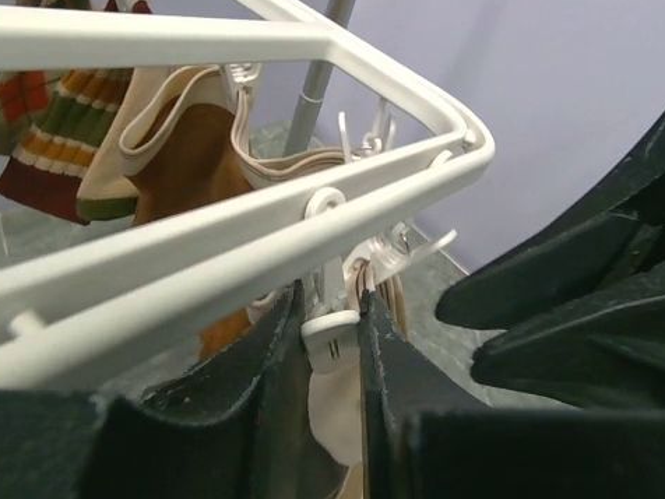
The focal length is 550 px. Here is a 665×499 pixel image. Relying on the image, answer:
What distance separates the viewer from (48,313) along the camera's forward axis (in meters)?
0.085

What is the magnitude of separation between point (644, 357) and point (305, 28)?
0.598 ft

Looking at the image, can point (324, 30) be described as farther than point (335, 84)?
No

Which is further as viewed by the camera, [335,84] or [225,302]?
[335,84]

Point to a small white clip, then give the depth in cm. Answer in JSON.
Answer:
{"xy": [330, 327], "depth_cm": 13.5}

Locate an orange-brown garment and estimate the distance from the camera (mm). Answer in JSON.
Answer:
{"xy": [186, 169], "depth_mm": 307}

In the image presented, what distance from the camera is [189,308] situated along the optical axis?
9.4 centimetres

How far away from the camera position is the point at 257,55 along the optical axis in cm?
22.0

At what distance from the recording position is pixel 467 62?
752 mm

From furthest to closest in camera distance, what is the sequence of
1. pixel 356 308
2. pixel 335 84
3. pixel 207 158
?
pixel 335 84, pixel 207 158, pixel 356 308

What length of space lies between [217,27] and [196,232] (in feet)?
0.409

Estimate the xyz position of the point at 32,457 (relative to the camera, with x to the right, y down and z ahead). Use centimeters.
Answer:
(-1.8, 1.2, 3.3)

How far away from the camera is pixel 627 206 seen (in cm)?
17.6

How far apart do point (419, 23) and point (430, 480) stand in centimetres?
82.7

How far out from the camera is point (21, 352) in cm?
7.4

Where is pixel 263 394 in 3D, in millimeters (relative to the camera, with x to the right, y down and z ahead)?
(-10, 21, 80)

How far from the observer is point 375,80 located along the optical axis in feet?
0.779

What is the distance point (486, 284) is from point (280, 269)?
0.290ft

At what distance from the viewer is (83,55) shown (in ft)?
0.549
